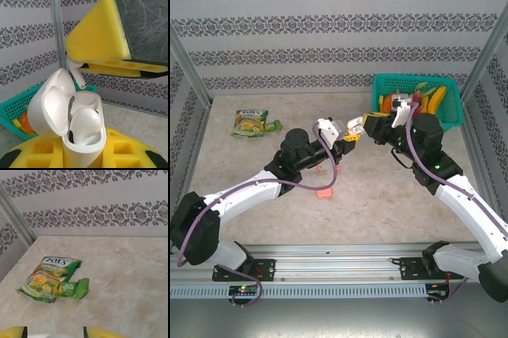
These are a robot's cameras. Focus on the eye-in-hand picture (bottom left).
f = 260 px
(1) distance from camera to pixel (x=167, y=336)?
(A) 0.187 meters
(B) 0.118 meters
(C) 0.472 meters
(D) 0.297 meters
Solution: (C)
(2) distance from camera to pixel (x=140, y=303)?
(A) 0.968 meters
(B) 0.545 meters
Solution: (B)
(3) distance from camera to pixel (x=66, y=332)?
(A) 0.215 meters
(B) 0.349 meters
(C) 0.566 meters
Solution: (C)
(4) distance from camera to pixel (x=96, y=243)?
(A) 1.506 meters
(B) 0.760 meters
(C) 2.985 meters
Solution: (B)
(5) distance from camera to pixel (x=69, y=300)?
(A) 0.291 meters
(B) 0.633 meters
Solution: (B)
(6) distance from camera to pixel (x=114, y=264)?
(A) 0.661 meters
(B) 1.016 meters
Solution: (A)
